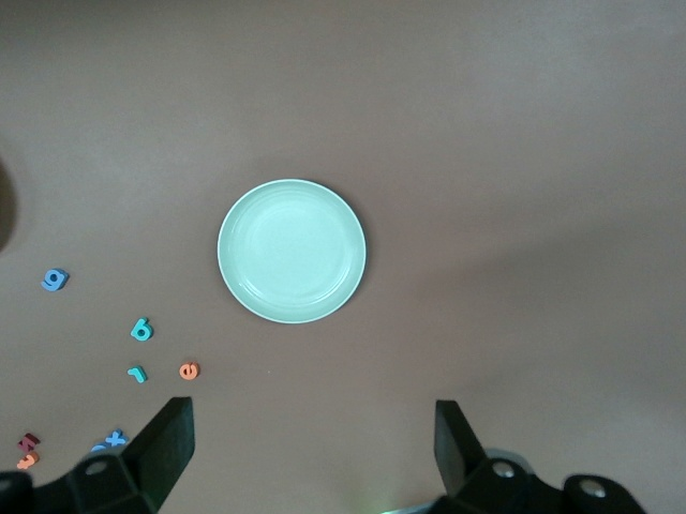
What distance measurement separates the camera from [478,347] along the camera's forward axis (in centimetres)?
61.8

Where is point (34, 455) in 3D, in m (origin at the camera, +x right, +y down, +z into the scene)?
(-0.486, 0.308, 0.643)

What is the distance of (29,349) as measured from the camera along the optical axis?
608 mm

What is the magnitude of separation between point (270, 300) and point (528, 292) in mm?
373

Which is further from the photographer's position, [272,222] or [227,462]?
[227,462]

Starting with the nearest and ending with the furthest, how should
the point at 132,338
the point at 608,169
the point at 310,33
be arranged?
1. the point at 310,33
2. the point at 608,169
3. the point at 132,338

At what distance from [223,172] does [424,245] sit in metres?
0.294

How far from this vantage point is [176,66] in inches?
20.77

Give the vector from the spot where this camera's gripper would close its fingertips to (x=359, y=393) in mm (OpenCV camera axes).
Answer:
(32, 146, 468)

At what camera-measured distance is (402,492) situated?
26.48 inches

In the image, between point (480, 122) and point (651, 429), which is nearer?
point (480, 122)

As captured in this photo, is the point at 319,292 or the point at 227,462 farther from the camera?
the point at 227,462

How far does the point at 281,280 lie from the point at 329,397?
7.90 inches

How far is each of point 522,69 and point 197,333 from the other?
0.577 metres

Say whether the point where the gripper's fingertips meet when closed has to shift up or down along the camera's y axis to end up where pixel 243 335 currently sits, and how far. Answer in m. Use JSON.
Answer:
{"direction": "down", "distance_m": 0.053}

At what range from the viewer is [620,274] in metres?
0.597

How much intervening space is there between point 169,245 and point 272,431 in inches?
12.71

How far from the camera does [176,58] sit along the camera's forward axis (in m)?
0.525

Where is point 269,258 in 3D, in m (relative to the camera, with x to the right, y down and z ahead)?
(-0.105, 0.000, 0.576)

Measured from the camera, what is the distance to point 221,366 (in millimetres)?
619

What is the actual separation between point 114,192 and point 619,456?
0.866 m

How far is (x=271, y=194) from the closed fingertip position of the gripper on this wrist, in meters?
0.423

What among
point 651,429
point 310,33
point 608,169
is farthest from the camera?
point 651,429

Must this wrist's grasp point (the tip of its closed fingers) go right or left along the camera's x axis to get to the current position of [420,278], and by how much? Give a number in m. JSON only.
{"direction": "right", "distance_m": 0.118}

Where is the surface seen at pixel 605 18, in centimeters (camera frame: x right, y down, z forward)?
(33.1, -30.7, 52.4)

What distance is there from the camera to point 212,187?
56.1 centimetres

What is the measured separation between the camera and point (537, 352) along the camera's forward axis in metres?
0.622
